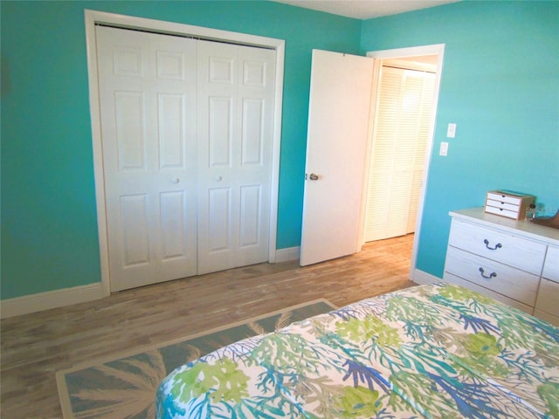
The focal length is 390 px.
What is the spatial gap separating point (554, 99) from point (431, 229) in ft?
4.35

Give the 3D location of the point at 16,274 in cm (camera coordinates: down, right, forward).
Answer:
(45, -181, 267)

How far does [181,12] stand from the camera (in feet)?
9.42

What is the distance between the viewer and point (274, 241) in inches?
149

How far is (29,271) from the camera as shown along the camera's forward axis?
2709 mm

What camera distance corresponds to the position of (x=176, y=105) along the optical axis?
3.02 metres

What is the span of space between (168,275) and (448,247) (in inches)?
88.1

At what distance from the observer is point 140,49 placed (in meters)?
2.80

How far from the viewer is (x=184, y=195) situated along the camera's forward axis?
3225 millimetres

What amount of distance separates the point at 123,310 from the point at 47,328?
1.57 feet

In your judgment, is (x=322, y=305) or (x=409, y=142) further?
(x=409, y=142)

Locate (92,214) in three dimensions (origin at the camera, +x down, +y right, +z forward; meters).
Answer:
(0.04, -1.37, 2.84)

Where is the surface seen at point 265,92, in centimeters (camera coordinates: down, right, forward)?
(-103, -12, 341)

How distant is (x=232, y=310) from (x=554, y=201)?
7.69 ft

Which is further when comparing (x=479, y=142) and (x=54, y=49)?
(x=479, y=142)

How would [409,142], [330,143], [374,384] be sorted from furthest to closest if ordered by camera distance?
[409,142], [330,143], [374,384]

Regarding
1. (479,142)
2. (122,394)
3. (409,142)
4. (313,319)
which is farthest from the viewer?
(409,142)

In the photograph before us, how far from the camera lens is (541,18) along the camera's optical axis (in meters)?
2.56

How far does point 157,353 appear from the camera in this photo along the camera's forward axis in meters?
2.36

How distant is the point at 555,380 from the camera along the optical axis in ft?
4.32

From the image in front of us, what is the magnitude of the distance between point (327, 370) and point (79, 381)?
4.98ft

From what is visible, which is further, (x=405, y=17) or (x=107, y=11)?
(x=405, y=17)

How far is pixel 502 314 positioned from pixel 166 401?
1.40 meters
